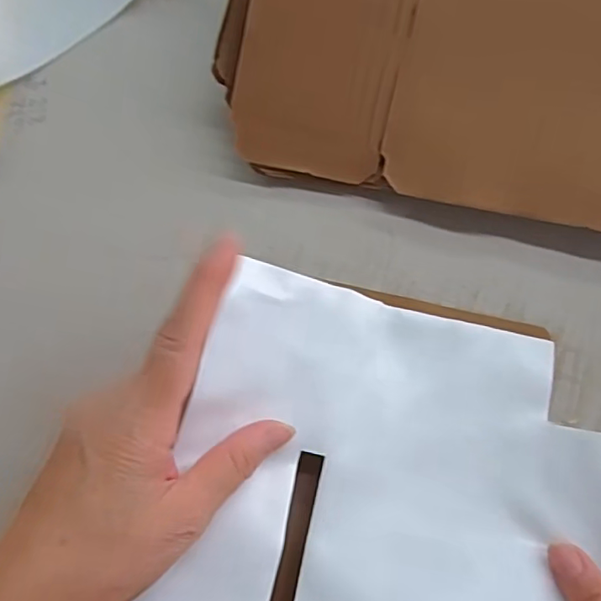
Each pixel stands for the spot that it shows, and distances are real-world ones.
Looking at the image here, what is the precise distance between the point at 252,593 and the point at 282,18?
271mm

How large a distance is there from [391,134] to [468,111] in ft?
0.135

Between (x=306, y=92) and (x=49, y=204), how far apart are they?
0.151 metres

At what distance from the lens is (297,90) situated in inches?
11.28

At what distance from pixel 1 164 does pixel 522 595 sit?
347mm

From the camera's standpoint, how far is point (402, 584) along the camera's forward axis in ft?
0.850

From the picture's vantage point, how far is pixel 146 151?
0.315 meters

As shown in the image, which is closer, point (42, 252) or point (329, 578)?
point (329, 578)

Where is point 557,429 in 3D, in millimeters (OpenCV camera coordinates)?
(135, 68, 279)

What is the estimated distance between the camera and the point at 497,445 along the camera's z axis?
0.282m

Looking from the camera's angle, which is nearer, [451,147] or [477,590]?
[477,590]

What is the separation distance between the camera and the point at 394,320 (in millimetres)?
298

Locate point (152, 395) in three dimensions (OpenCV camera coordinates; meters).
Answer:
(-0.058, 0.037, 0.217)

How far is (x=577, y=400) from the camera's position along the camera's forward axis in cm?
29.9

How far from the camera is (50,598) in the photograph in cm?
20.1

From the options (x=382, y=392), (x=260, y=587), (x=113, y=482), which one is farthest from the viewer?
(x=382, y=392)

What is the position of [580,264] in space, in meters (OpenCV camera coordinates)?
(0.158, -0.020, 0.306)

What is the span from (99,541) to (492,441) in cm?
19.3

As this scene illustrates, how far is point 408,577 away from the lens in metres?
0.260

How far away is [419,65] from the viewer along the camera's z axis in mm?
285

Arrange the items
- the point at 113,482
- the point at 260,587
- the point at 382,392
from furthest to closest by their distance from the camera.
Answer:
the point at 382,392 → the point at 260,587 → the point at 113,482

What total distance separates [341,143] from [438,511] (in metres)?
0.198

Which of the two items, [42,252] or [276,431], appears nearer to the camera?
[276,431]
